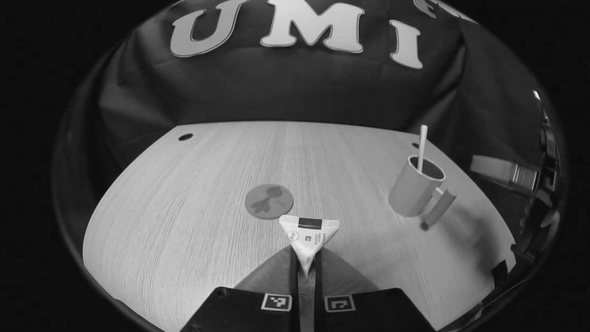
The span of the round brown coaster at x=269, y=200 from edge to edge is 0.082 m.
